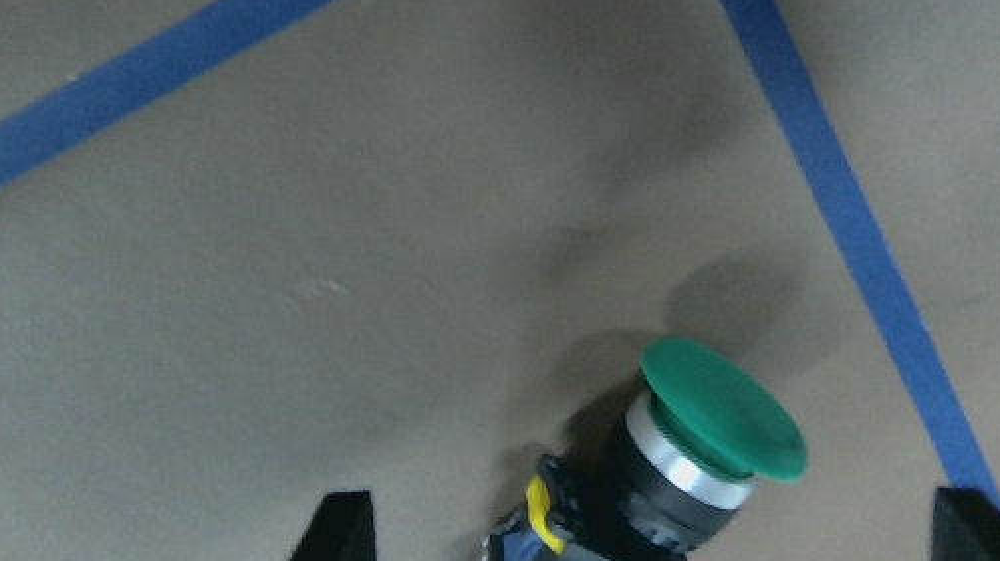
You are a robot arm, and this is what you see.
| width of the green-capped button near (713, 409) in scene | 1.9 centimeters |
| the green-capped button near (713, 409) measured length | 3.7 centimeters |
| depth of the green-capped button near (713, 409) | 17.0 centimeters |
